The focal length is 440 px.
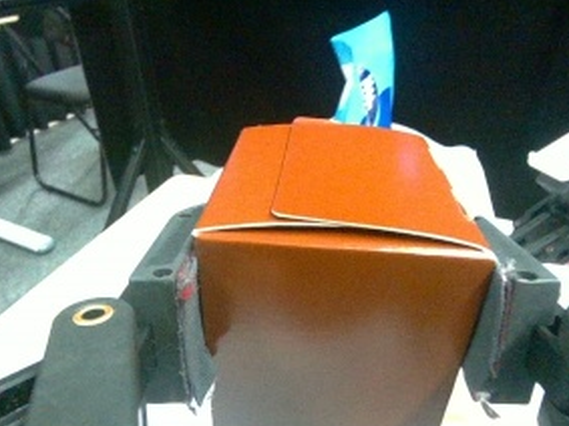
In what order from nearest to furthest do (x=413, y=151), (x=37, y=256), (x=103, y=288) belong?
(x=413, y=151) → (x=103, y=288) → (x=37, y=256)

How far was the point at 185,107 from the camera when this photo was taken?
5.110ft

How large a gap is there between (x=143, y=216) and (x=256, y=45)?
903mm

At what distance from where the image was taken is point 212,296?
8.2 cm

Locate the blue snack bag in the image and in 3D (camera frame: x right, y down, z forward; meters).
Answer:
(370, 73), at (0.061, -0.098, 0.310)

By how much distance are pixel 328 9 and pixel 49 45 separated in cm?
180.3

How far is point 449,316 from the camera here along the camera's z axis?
0.08m

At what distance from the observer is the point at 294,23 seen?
1245 millimetres

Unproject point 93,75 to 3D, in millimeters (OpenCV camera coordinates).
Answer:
(-614, -442, 1406)

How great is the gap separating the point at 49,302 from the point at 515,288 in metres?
0.49

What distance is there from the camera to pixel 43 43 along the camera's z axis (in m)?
2.29

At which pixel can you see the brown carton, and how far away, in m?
(340, 314), 0.082 m

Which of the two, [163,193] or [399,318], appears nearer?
[399,318]

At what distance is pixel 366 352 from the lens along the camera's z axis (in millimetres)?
86

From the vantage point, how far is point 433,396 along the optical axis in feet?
0.30

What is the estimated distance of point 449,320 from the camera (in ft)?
0.27

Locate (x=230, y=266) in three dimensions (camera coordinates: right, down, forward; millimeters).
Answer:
(-10, 10, 79)

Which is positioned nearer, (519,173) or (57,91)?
(519,173)

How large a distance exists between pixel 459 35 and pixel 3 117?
6.962 feet
